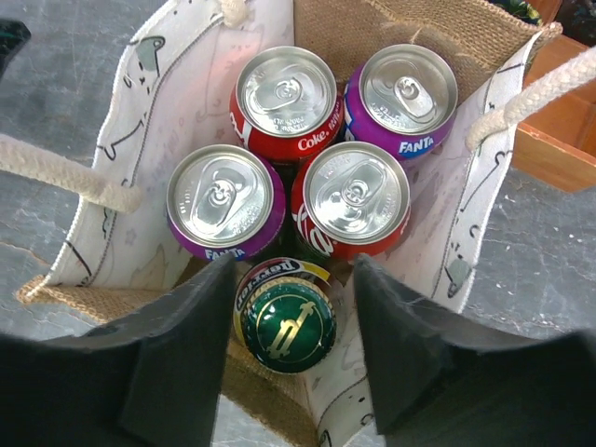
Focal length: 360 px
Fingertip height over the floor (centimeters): 14.0
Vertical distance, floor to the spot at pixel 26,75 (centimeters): 0.0
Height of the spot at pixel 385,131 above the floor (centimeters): 11.0
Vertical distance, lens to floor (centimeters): 29.0
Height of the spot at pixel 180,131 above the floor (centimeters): 10.8
